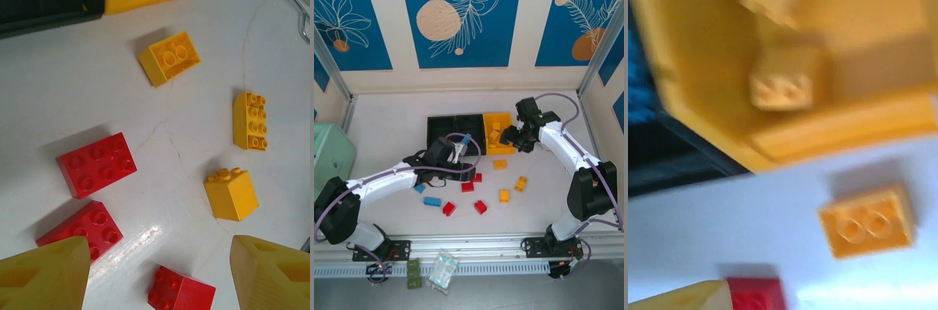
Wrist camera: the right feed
In the gripper's forward direction, the gap from the tips to the yellow bin at (849, 124) measures 10 cm.
Lining up the fingers on the yellow bin at (849, 124) means moving them 0 cm right and 1 cm up.
